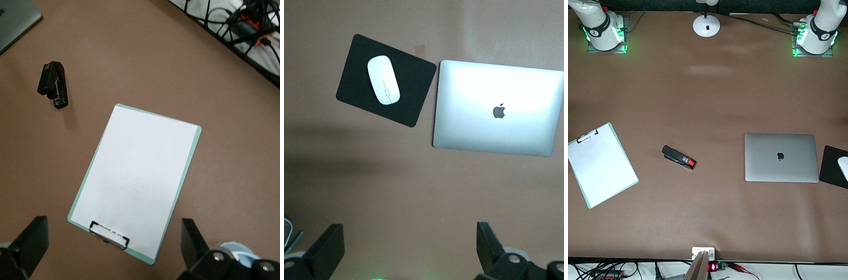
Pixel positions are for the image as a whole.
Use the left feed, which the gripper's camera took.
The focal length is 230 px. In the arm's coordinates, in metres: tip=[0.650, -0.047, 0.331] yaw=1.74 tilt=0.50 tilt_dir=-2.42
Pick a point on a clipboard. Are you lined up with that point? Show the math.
Clipboard: at (139, 178)
Spot straight below the gripper: (169, 215)
Offset right in the picture ≈ -0.063 m
Offset up in the picture ≈ 0.080 m
Picture right, in the arm's axes = (cos(yaw), sin(yaw)) = (cos(1.74), sin(1.74)) = (-0.168, 0.986)
Picture up, in the arm's axes = (-sin(yaw), cos(yaw)) = (-0.986, -0.168)
Move = offset right * picture right + offset up * picture up = -0.063 * (-0.168, 0.986) + 0.080 * (-0.986, -0.168) = (-0.068, -0.076) m
Goal = tip + move = (0.650, -0.047) + (-0.068, -0.076) = (0.582, -0.123) m
Distance to move = sqrt((-0.068)^2 + (-0.076)^2) = 0.102 m
Lined up (within 0.02 m)? 0.102 >= 0.02, so no
